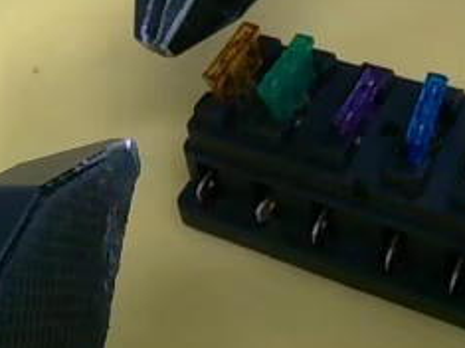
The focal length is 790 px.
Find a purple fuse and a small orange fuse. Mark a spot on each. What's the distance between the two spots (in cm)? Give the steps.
Purple fuse: at (357, 105), depth ≈ 16.7 cm
Small orange fuse: at (234, 70), depth ≈ 17.2 cm
Difference in the image plane ≈ 2.8 cm
Depth difference = 17.2 − 16.7 = 0.5 cm
Distance = √(difference in the image plane² + depth difference²) = √(2.8² + 0.5²) = 2.8 cm
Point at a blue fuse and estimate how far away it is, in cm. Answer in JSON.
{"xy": [422, 123], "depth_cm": 16.0}
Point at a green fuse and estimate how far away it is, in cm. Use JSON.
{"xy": [285, 84], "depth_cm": 16.8}
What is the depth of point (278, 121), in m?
0.169
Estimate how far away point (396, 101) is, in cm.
17.4
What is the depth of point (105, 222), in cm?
9.2
